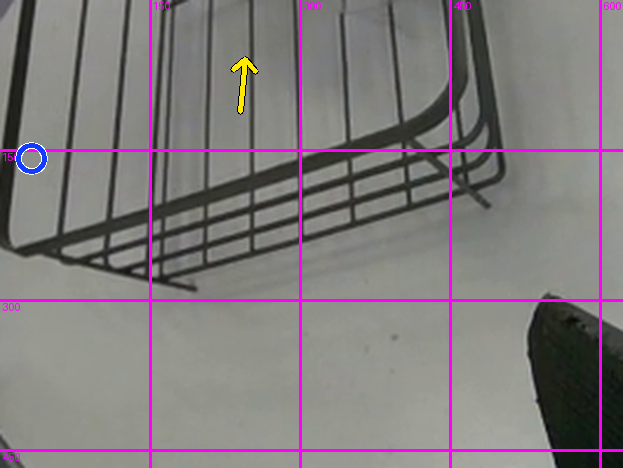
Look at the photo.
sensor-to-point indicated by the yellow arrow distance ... 562 millimetres.
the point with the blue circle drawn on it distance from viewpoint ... 646 millimetres.
